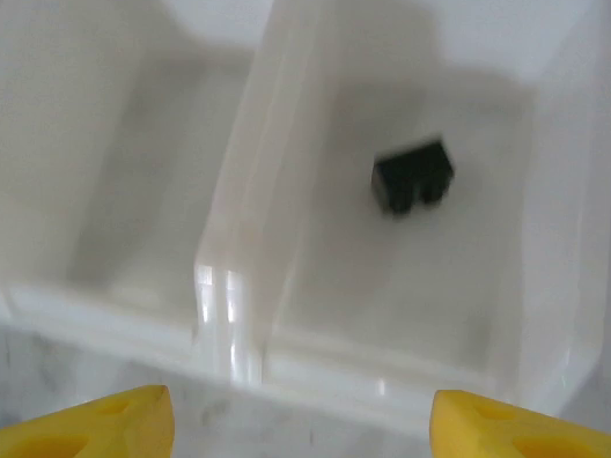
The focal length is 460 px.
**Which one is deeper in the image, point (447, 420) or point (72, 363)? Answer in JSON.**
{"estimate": "point (72, 363)"}

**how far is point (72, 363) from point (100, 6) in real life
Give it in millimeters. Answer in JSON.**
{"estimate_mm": 183}

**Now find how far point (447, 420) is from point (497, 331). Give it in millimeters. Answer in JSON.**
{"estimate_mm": 142}

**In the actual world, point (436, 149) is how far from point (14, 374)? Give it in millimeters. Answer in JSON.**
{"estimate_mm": 241}

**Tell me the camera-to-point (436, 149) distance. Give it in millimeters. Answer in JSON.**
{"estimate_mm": 206}

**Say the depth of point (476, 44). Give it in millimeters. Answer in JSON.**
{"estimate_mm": 209}

